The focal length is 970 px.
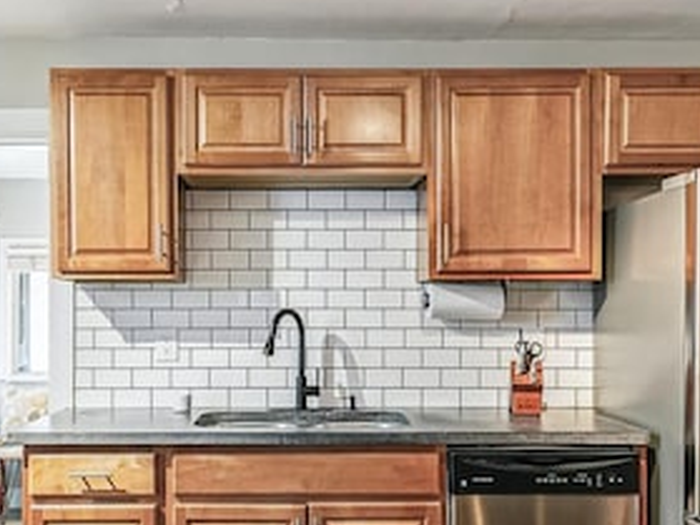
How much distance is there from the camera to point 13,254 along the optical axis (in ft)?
24.2

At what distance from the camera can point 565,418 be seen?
3.58 meters

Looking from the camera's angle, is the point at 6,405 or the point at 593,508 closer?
the point at 593,508

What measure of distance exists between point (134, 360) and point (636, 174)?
2.04 metres

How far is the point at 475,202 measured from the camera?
11.4 feet

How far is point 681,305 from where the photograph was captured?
290cm

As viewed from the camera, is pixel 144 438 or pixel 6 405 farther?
pixel 6 405

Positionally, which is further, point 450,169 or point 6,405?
point 6,405

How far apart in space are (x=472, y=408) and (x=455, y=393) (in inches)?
3.6

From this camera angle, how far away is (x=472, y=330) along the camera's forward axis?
383 centimetres

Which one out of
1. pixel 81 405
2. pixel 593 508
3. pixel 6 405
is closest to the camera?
pixel 593 508

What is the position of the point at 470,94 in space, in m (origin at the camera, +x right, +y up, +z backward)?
(0.43, 0.59, -3.48)

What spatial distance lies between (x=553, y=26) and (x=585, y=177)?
2.09 ft

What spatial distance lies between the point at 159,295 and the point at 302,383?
683 mm

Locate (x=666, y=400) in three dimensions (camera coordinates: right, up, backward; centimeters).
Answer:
(100, -44, -303)

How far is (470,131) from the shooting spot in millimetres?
3474

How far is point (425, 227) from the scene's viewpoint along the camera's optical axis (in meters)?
3.63

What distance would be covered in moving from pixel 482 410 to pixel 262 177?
1.25m

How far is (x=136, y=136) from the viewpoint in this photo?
137 inches

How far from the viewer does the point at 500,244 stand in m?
3.47

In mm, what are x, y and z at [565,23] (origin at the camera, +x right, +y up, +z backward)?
(809, 888, -3683)

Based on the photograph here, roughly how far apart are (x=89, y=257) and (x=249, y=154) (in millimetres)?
676

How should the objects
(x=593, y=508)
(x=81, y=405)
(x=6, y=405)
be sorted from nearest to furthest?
(x=593, y=508) < (x=81, y=405) < (x=6, y=405)
